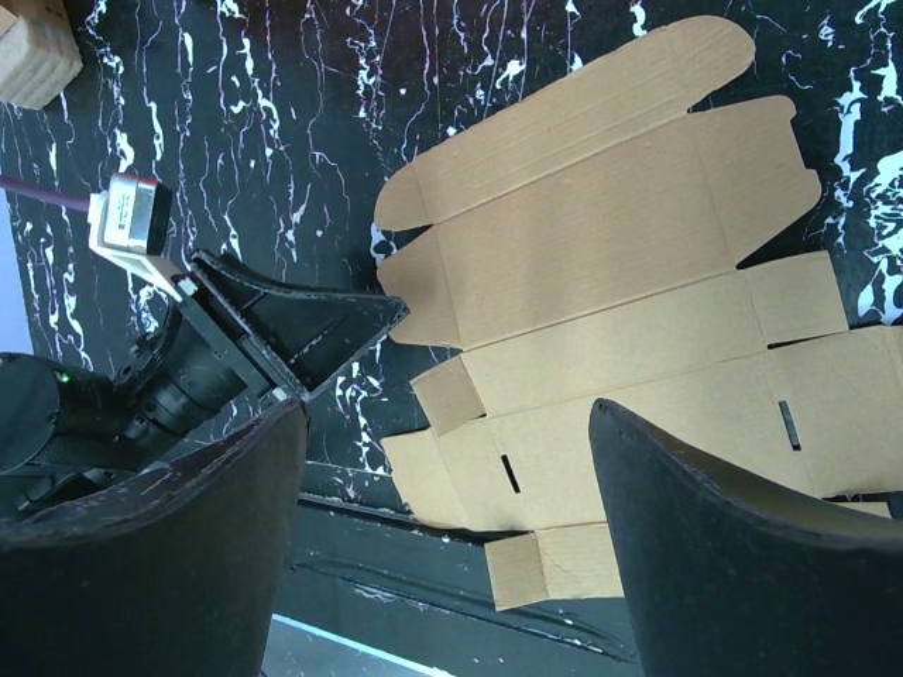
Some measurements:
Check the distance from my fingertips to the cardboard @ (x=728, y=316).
It measures 22.8 centimetres.
